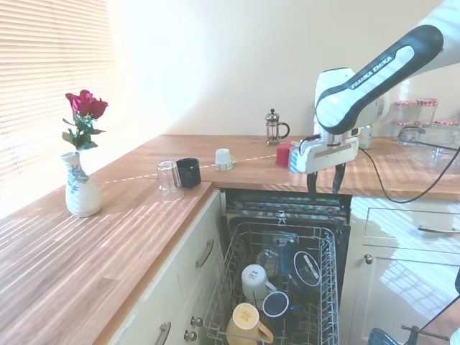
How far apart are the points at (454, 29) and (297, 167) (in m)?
0.41
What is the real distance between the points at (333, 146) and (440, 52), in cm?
32.2
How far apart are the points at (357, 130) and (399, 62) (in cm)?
29.4
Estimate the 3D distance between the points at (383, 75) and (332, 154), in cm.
28.9
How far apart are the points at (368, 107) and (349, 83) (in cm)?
8.1
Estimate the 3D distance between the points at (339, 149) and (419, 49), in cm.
34.7
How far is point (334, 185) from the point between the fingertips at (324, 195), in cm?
4.5
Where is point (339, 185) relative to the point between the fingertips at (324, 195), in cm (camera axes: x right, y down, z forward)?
4.4, -3.2, -0.1
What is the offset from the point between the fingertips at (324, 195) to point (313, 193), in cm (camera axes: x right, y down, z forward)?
-4.3, -0.9, -3.8
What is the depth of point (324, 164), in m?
0.77
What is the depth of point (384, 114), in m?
0.64
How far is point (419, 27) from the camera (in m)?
0.46
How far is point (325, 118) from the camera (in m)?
0.60
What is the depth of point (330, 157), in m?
0.77
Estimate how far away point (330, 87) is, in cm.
68.1
